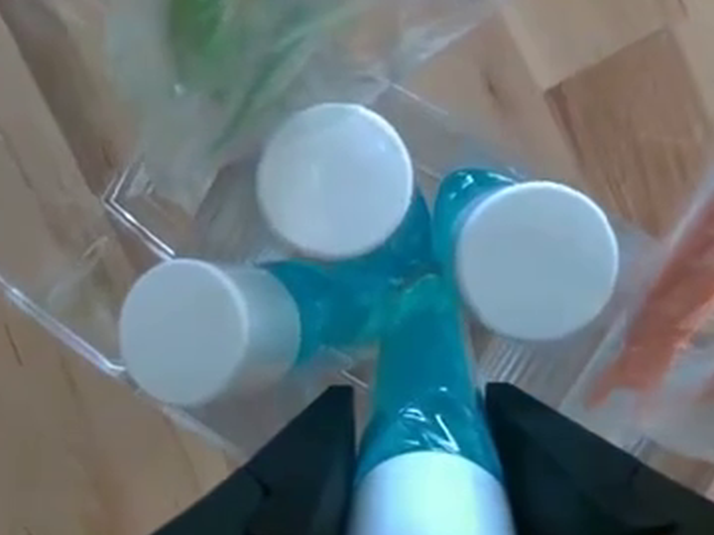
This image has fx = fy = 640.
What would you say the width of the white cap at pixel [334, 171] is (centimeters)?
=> 2.4 cm.
